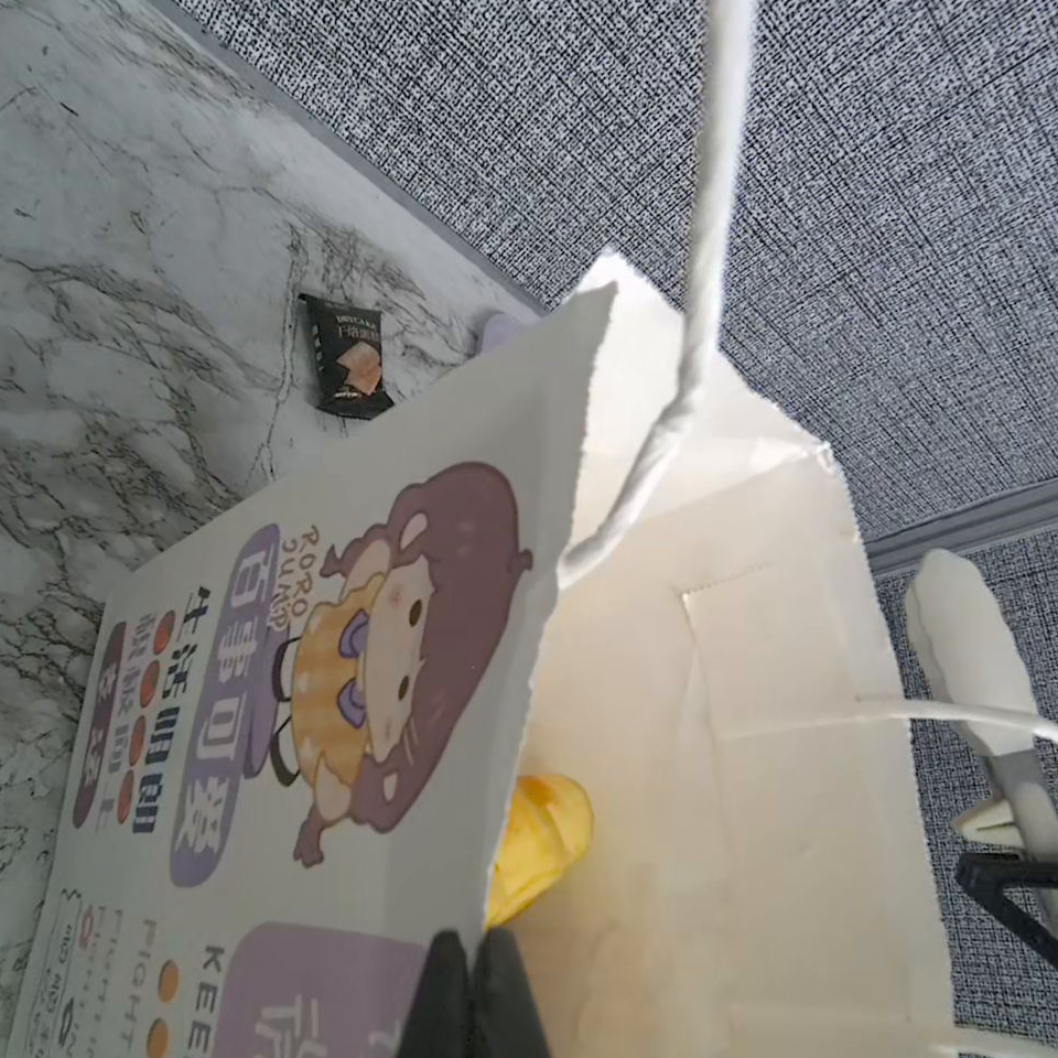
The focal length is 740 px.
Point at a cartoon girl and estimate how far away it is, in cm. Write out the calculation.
Pixel: (381, 676)
Edges: (312, 799), (480, 463)
Size in pixels = √((480 − 312)² + (799 − 463)²) = 376 px
Actual size ≈ 6.3 cm
Distance from the camera = focal length × actual size ÷ size in pixels = 740 × 6.3 ÷ 376 = 12.4 cm
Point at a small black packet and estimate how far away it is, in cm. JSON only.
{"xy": [345, 326], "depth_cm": 44.6}
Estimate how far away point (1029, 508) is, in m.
0.799
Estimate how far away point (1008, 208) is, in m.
0.543
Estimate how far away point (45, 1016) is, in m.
0.230
